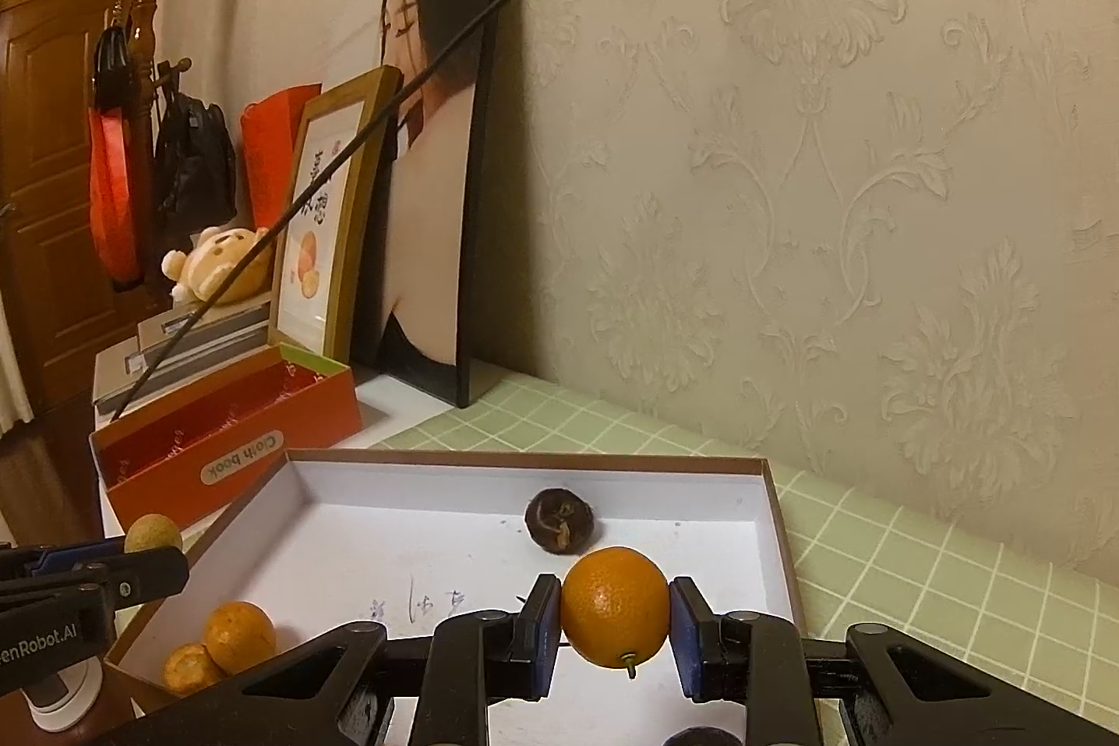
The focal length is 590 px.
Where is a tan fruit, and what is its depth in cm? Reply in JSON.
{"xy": [237, 638], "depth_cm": 23.5}
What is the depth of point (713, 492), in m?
0.346
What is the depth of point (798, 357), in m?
0.397
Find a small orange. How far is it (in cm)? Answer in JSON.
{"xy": [614, 595], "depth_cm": 13.1}
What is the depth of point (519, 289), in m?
0.559
